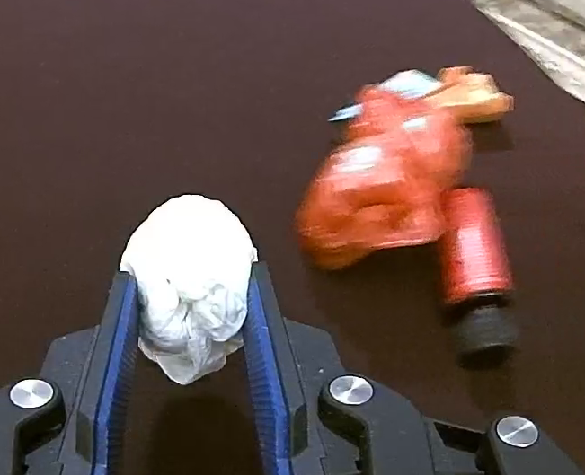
Tell me if the surface at column 13, row 268 is nearer to the camera than 400 millimeters. -> Yes
Tell me if the surface at column 91, row 438 is nearer to the camera than 100 millimeters. -> Yes
Tell me if the surface at column 504, row 181 is nearer to the camera than 100 millimeters. -> No
Tell me if the surface at column 533, row 376 is nearer to the camera than 440 millimeters. -> Yes
